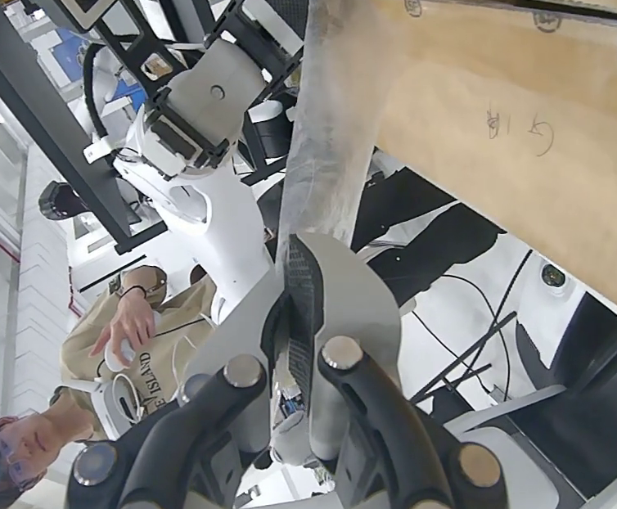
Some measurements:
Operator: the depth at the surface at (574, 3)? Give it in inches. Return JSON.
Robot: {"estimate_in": 4.3}
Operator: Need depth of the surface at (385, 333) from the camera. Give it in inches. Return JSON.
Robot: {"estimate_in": 3.6}
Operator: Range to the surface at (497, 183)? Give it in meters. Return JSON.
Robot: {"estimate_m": 0.192}
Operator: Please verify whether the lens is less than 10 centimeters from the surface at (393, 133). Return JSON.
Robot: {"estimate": false}
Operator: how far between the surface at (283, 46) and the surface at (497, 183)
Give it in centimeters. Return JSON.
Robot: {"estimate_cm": 13.7}
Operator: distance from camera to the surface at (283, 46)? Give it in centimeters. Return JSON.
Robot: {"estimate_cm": 21.7}
